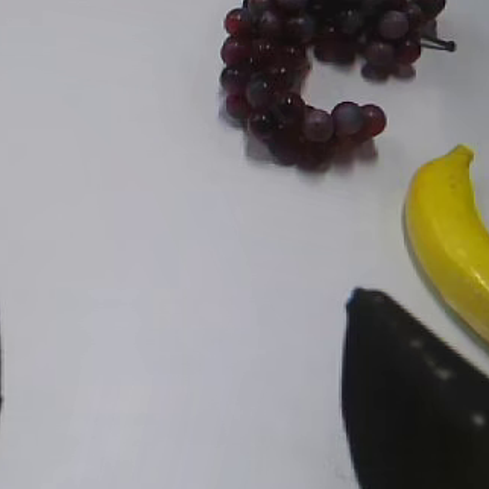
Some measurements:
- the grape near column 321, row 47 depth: 51 cm.
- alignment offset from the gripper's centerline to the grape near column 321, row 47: 11 cm right and 4 cm down.
